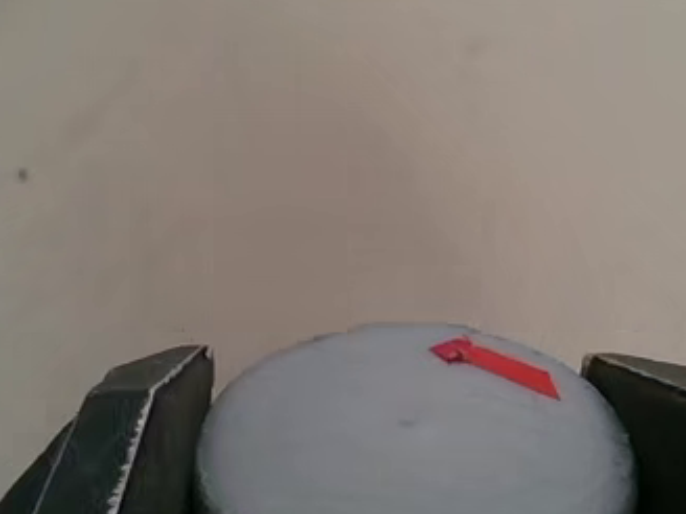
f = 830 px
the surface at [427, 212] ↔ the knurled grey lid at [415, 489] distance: 7.6 centimeters
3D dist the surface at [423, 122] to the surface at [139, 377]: 9.5 centimeters
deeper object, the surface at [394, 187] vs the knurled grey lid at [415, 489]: The surface at [394, 187]
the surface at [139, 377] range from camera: 8.1 centimeters
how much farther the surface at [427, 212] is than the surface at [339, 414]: 5.9 centimeters
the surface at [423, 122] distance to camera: 16.0 centimeters
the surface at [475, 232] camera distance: 14.4 centimeters
